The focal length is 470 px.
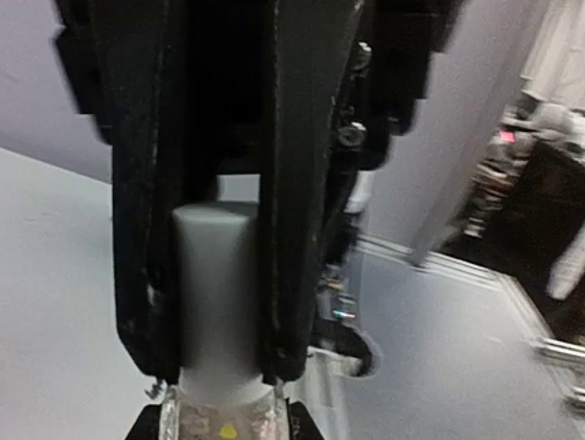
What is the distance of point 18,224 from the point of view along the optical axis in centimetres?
51.0

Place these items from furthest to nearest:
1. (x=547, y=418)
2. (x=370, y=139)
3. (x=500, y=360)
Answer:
1. (x=500, y=360)
2. (x=547, y=418)
3. (x=370, y=139)

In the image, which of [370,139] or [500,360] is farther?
[500,360]

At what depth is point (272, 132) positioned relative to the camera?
6.8 centimetres

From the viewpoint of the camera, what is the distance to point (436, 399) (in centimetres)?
53.8

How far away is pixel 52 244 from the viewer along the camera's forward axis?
510 millimetres

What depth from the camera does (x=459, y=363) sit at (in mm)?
623

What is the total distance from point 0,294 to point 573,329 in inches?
67.83

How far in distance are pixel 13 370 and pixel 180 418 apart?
0.367m

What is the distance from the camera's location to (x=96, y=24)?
76 mm

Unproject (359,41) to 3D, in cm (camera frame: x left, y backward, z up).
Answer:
(-1.2, -7.8, 3.1)

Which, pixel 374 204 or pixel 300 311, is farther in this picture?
pixel 374 204

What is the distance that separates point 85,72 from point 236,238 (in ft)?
0.288

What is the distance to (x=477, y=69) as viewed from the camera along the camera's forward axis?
0.688 m

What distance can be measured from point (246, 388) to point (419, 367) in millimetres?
563

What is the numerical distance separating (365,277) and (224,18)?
66.0 cm

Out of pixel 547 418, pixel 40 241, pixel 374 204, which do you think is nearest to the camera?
pixel 40 241

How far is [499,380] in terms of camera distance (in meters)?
0.619

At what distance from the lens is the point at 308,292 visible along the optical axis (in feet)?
0.207

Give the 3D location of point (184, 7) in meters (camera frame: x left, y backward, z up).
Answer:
(0.020, -0.081, 0.040)

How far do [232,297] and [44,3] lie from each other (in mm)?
693

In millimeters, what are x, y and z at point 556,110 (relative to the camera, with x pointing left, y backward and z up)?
(-1197, -1837, 455)

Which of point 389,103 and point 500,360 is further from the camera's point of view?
point 500,360
